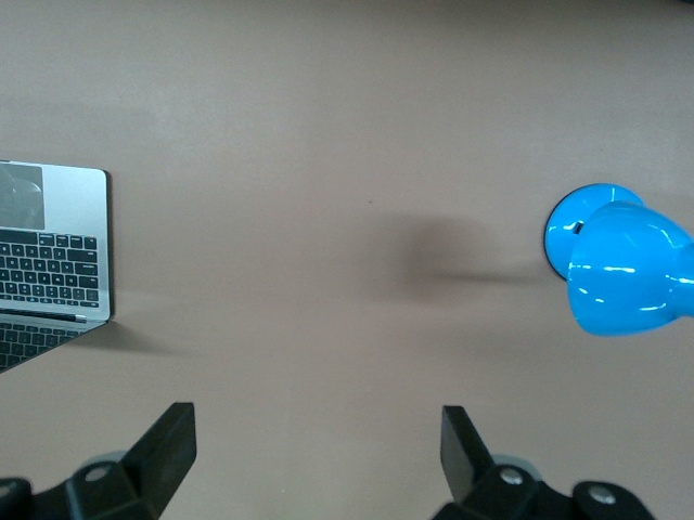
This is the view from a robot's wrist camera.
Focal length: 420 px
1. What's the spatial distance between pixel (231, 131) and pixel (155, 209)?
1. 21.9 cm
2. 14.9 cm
2
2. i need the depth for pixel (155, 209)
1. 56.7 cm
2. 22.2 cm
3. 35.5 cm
1
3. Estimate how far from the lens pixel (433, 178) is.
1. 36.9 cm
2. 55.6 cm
2
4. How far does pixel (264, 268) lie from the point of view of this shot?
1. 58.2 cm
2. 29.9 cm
1
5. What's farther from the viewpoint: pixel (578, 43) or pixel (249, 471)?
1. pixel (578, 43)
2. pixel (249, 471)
2
